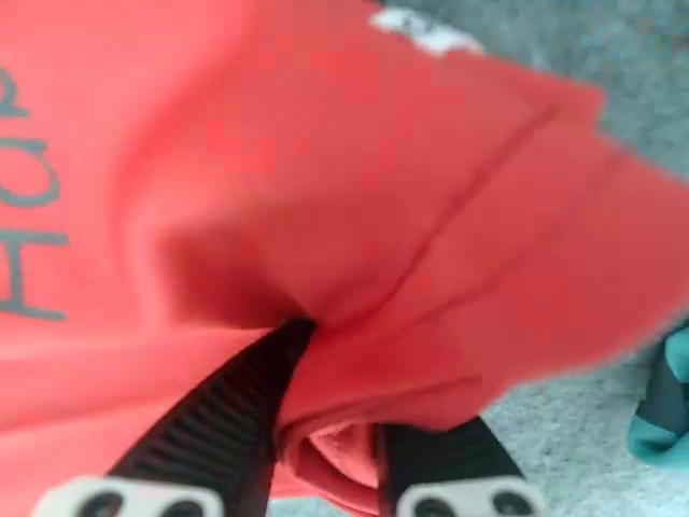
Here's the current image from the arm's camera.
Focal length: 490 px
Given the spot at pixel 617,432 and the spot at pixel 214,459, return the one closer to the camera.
The spot at pixel 214,459
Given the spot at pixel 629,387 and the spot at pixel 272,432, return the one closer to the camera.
The spot at pixel 272,432
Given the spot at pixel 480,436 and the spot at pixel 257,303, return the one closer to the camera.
The spot at pixel 480,436
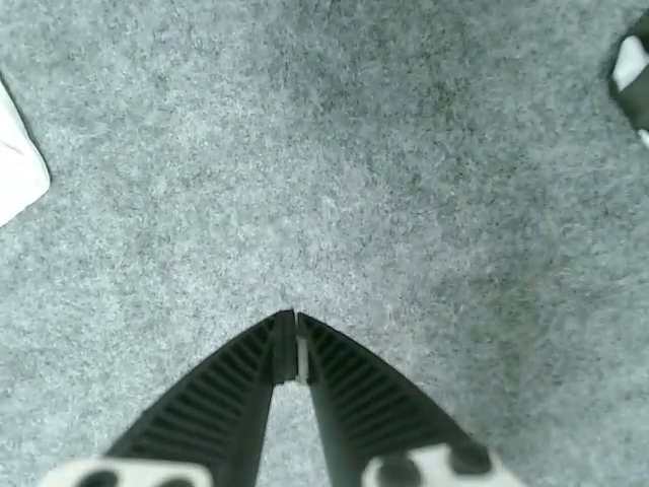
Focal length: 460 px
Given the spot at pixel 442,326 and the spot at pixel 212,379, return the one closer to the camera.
The spot at pixel 212,379
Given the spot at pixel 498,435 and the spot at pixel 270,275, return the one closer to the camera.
The spot at pixel 270,275
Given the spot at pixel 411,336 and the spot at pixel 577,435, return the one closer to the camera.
The spot at pixel 411,336
